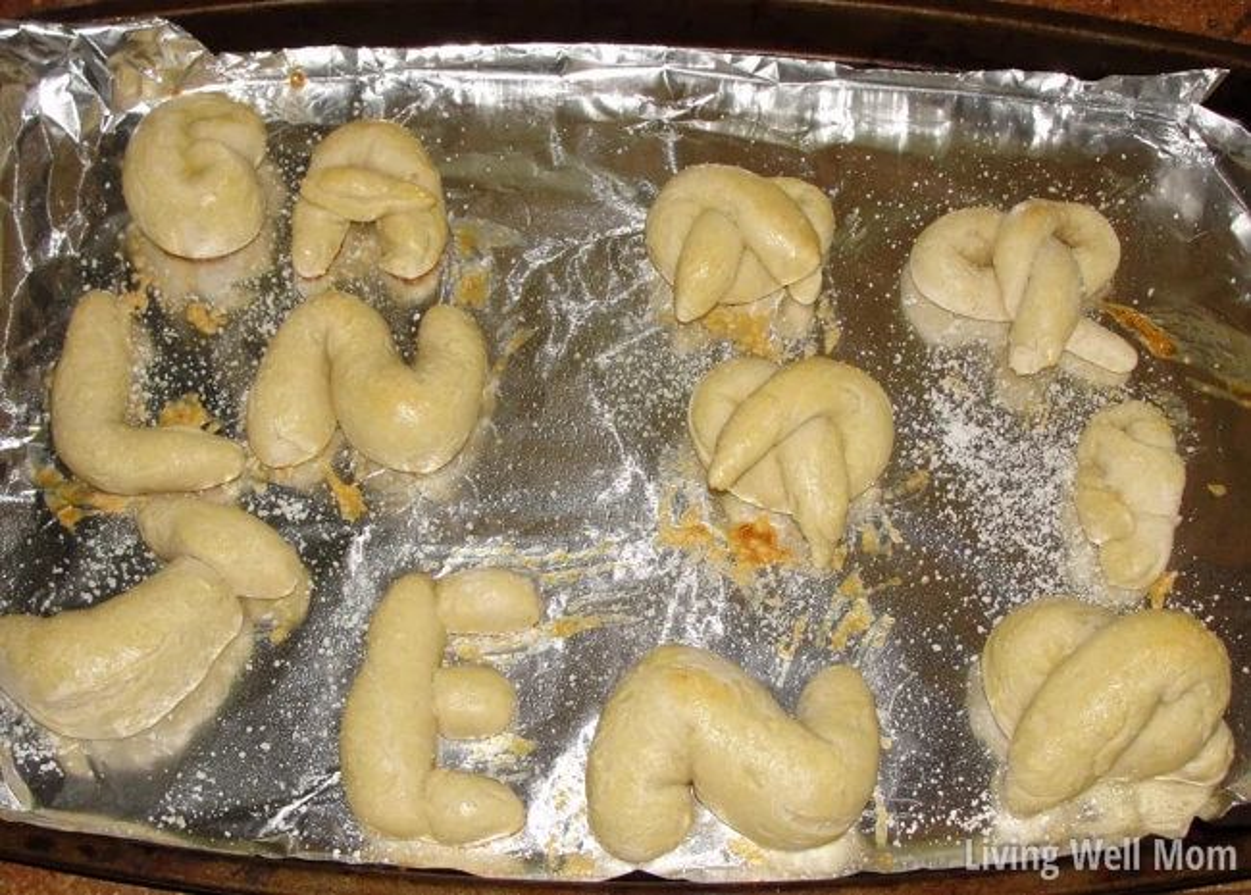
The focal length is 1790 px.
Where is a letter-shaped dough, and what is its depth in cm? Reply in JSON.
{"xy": [726, 757], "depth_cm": 61.4}
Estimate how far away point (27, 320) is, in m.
0.701
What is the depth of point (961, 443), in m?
0.695
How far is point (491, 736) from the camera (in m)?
0.650
